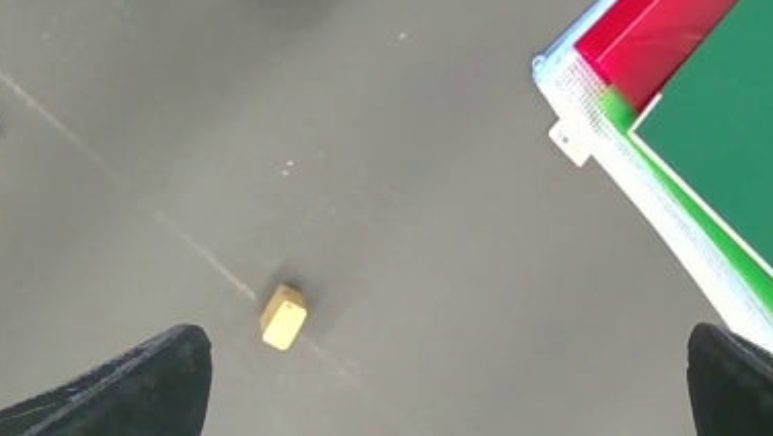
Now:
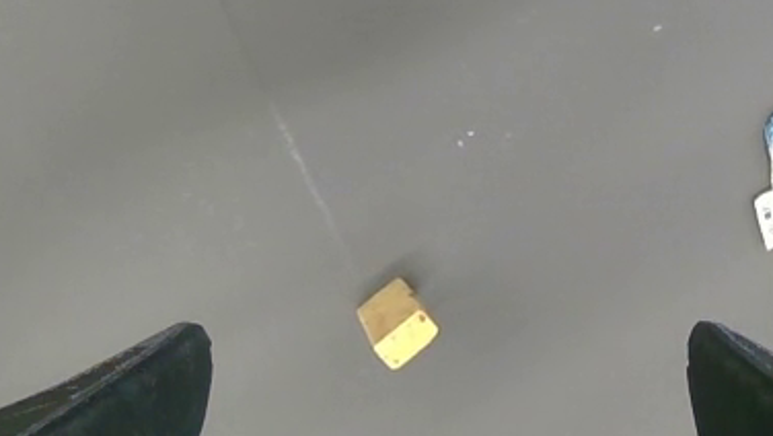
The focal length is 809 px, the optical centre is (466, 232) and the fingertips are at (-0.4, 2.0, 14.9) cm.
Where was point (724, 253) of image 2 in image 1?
[544, 181]
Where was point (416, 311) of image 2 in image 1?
[284, 302]
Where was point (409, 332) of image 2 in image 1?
[283, 318]
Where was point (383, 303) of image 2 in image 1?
[273, 305]
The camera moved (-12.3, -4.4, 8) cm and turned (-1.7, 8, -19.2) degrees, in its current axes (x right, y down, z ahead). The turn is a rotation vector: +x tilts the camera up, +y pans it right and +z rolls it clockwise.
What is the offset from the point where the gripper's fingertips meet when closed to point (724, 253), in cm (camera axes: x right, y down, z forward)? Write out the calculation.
Match in image 1: (544, 181)
Lens distortion: small
Without the rotation = (544, 181) rotated by (1.7, -8, 19.2) degrees = (449, 167)
Parallax in x = 449 - 724 = -275 px
Pixels from centre = 449 - 466 = -17 px
Depth = (focal length * move right - pixels from centre * move ahead) / parallax = (809 * (-12.3) - (-17) * 8) / (-275) = (-9950.7 - (-136)) / (-275) = -9814.7 / (-275) = 35.7 cm
Right of the camera = (x - centre x) * depth / focal length = (724 - 466) * 35.7 / 809 = 11.4 cm
Down from the camera = (y - centre y) * depth / focal length = (253 - 232) * 35.7 / 809 = 0.9 cm
Offset = (right, down, depth) - fingertips = (11.4, 0.9, 35.7) - (-0.4, 2.0, 14.9) = (11.8, -1.1, 20.8) cm
Would the fingertips close on that exact spot? no
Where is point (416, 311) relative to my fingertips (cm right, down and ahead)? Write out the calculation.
Match in image 1: (284, 302)
Lens distortion: small
Without the rotation = (284, 302) rotated by (1.7, -8, 19.2) degrees = (153, 195)
Parallax in x = 153 - 416 = -263 px
Pixels from centre = 153 - 466 = -313 px
Depth = (focal length * move right - pixels from centre * move ahead) / parallax = (809 * (-12.3) - (-313) * 8) / (-263) = (-9950.7 - (-2504)) / (-263) = -7446.7 / (-263) = 28.3 cm
Right of the camera = (x - centre x) * depth / focal length = (416 - 466) * 28.3 / 809 = -1.7 cm
Down from the camera = (y - centre y) * depth / focal length = (311 - 232) * 28.3 / 809 = 2.8 cm
Offset = (right, down, depth) - fingertips = (-1.7, 2.8, 28.3) - (-0.4, 2.0, 14.9) = (-1.3, 0.8, 13.4) cm
Would the fingertips close on that exact spot? no
